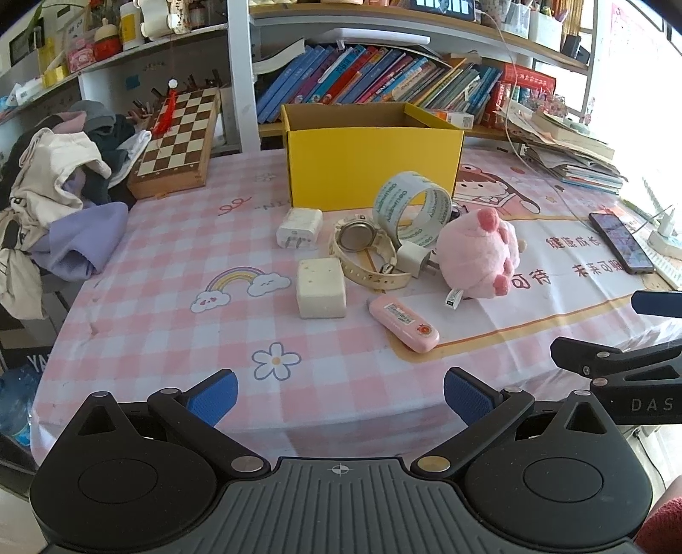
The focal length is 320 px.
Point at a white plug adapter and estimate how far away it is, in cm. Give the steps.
Position in the image: (299, 228)
Opposite edges: (279, 227), (320, 230)
Apparent size = √((320 - 279)² + (230 - 227)²) = 41 px
Actual size ≈ 4.7 cm
Depth = focal length · actual size / apparent size = 320 · 4.7 / 41 = 36.7 cm
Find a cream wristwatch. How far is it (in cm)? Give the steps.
Position in the image: (362, 247)
Opposite edges: (342, 219), (390, 290)
Apparent size = √((390 - 342)² + (290 - 219)²) = 86 px
Actual size ≈ 8.9 cm
Depth = focal length · actual size / apparent size = 320 · 8.9 / 86 = 33.1 cm
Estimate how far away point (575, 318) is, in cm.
28.6
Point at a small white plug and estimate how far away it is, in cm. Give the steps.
Position in the image: (413, 257)
Opposite edges: (396, 251), (425, 265)
Apparent size = √((425 - 396)² + (265 - 251)²) = 32 px
Actual size ≈ 3.2 cm
Depth = focal length · actual size / apparent size = 320 · 3.2 / 32 = 32.0 cm
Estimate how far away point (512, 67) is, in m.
0.637
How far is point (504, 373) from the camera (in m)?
0.242
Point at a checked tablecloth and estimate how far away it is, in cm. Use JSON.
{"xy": [169, 307], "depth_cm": 29.6}
